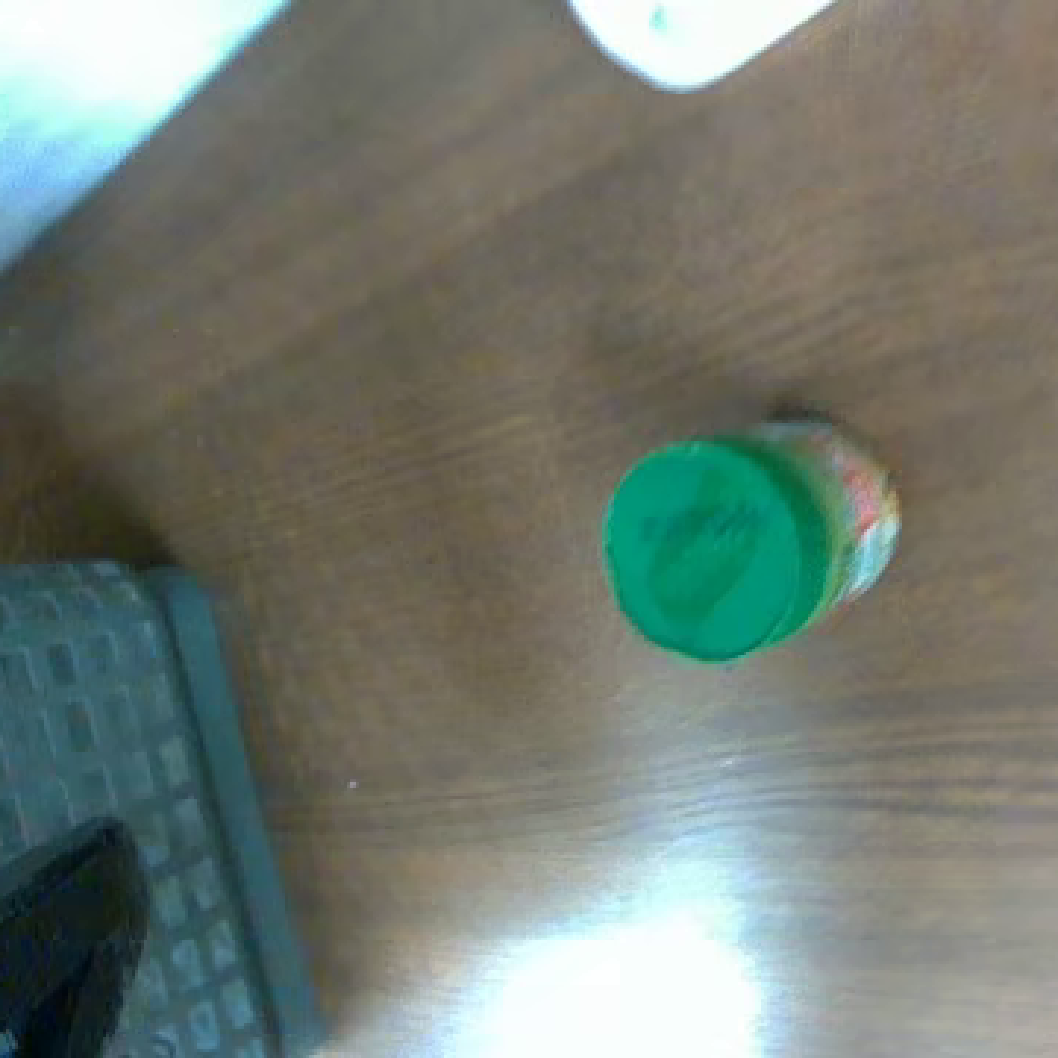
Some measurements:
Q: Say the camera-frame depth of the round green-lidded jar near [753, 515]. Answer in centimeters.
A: 26.4 centimeters
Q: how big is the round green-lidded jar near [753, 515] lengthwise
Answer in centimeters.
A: 9.9 centimeters
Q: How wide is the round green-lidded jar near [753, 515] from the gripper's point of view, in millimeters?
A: 58 millimeters
